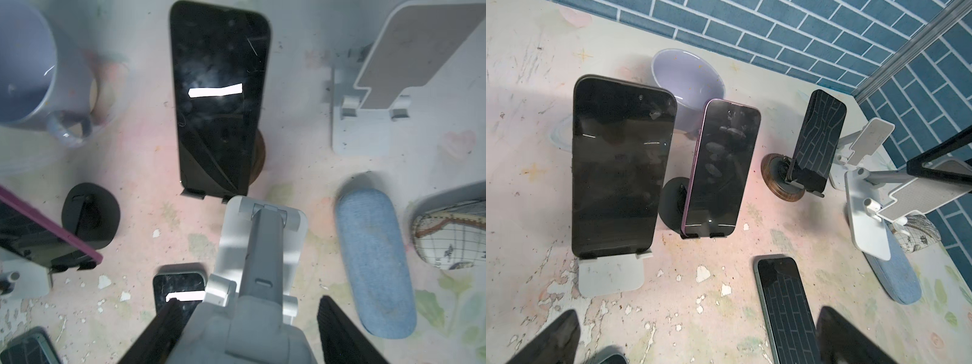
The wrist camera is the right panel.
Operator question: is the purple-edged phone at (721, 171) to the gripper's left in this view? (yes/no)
no
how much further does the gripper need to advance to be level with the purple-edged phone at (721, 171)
7.2 inches
